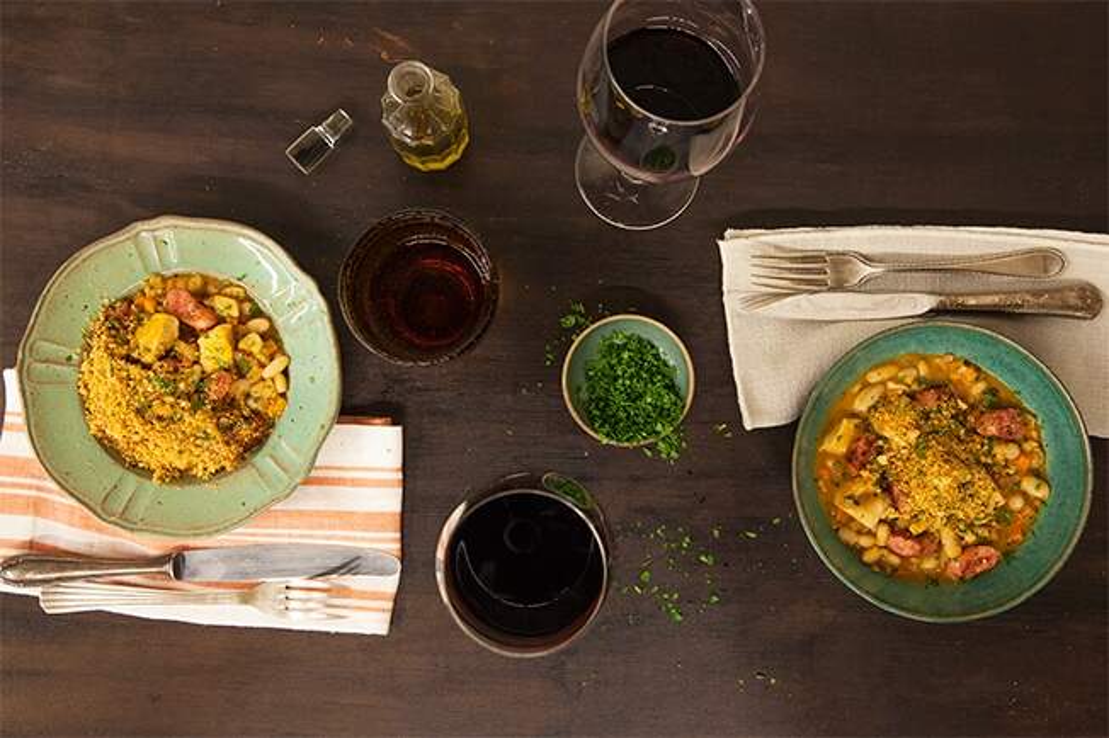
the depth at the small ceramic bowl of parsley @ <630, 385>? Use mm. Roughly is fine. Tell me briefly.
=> Looks like 853 mm.
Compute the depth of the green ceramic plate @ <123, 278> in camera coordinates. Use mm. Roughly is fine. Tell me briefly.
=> It's about 842 mm away.
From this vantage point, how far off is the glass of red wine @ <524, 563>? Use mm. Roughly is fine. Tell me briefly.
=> The camera is 803 mm from the glass of red wine @ <524, 563>.
